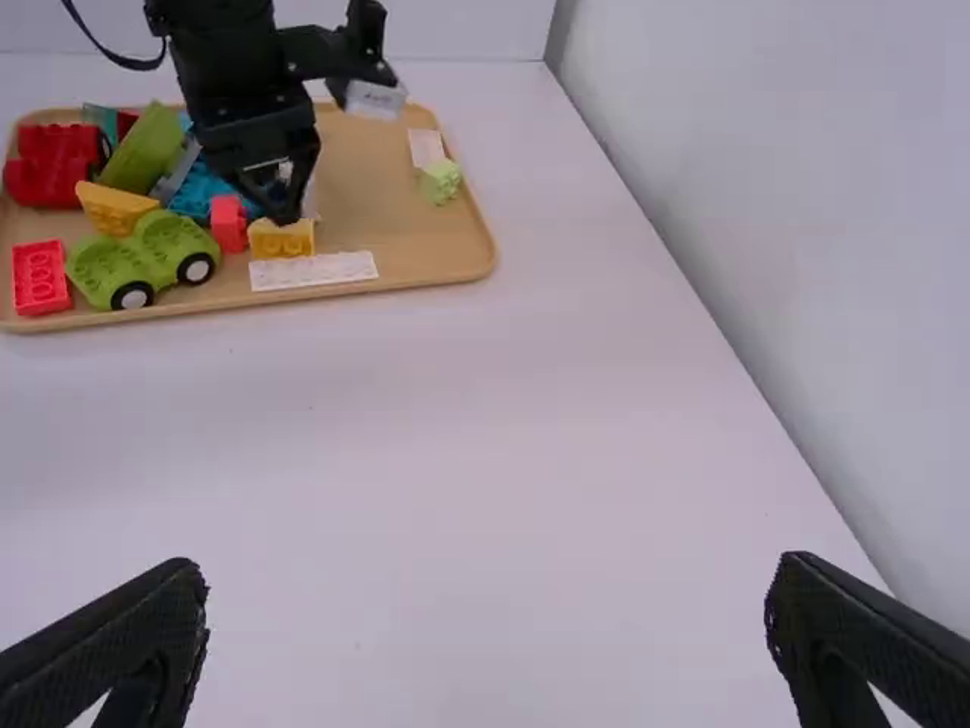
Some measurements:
Input: Swinging the camera to the left, is the green wheeled car lost from view earlier or later than the middle of the current shot?
Output: later
Input: Taking x to grow rightward, would the offset dx = x_object - x_centre for the green wheeled car be positive or negative?
Output: negative
